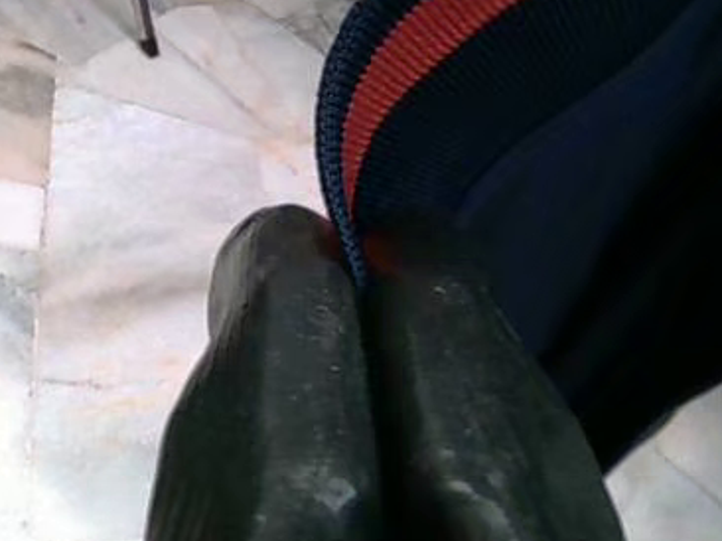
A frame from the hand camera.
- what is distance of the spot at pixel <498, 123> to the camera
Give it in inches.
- Approximately 3.9 in
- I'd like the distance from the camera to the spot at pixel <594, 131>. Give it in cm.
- Approximately 11.1 cm
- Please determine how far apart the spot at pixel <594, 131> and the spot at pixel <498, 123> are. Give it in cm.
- Approximately 1.9 cm
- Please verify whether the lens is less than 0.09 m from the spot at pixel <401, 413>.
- Yes
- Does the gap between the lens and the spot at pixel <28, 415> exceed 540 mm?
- Yes
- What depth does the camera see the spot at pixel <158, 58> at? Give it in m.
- Approximately 1.306 m
